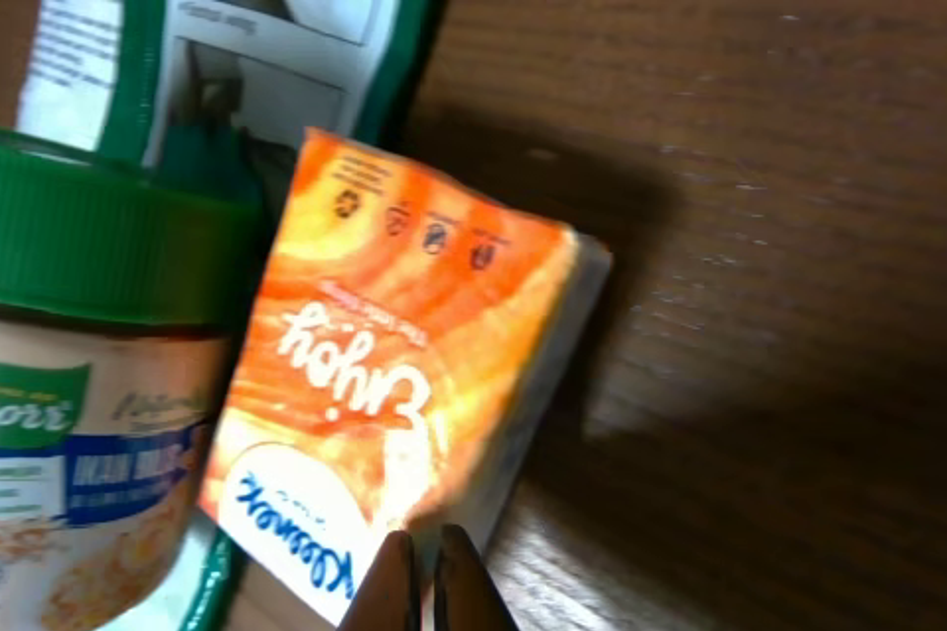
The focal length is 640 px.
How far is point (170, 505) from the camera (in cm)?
12.2
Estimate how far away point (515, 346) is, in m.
0.089
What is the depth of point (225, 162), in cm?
14.2
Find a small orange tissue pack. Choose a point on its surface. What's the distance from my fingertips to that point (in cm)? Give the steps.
Where the fingertips would meet: pixel (413, 586), depth ~ 9.5 cm
Small orange tissue pack: pixel (431, 288), depth ~ 9.4 cm
Ahead = object depth - fingertip depth = 9.4 - 9.5 = -0.1 cm
Right of the fingertips ~ 0.3 cm
Down from the fingertips ~ -4.4 cm
Total distance = sqrt(ahead**2 + right**2 + down**2) = sqrt((-0.1)**2 + 0.3**2 + (-4.4)**2) = 4.4 cm
